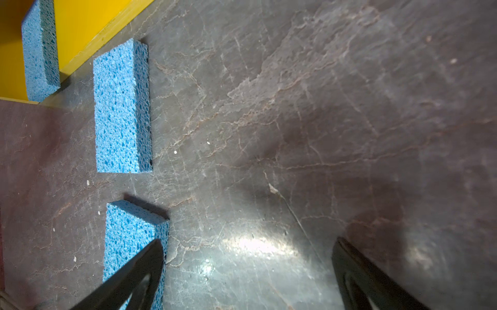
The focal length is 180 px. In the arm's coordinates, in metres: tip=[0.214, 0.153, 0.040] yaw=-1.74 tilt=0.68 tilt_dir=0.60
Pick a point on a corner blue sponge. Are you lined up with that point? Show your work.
Corner blue sponge: at (123, 140)
Going straight down, the gripper lands at: (264, 228)
Offset right in the image ~ -0.139 m
Offset up in the image ~ 0.060 m
Image right, in the arm's axes = (cos(yaw), sin(yaw)) = (cos(-1.74), sin(-1.74)) = (-0.168, -0.986)
Image up, in the arm's axes = (-sin(yaw), cos(yaw)) = (0.986, -0.168)
Move = offset right * image right + offset up * image up = -0.139 * (-0.168, -0.986) + 0.060 * (0.986, -0.168) = (0.083, 0.127) m
New position = tip + move = (0.214, 0.153) + (0.083, 0.127) = (0.297, 0.280) m
Distance to move = sqrt(0.083**2 + 0.127**2) = 0.152 m
Lined up (within 0.02 m)? 0.152 >= 0.02, so no
